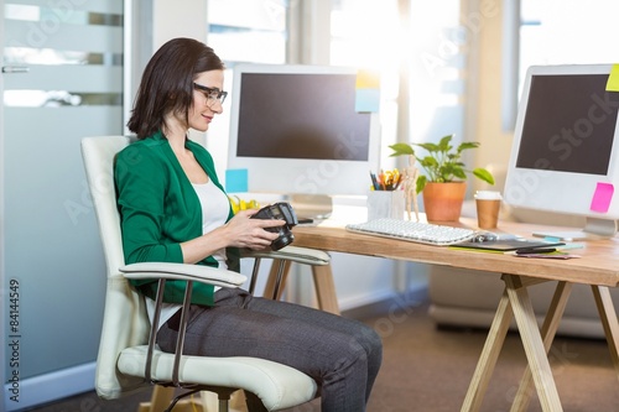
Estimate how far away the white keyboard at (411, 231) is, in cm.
270.3
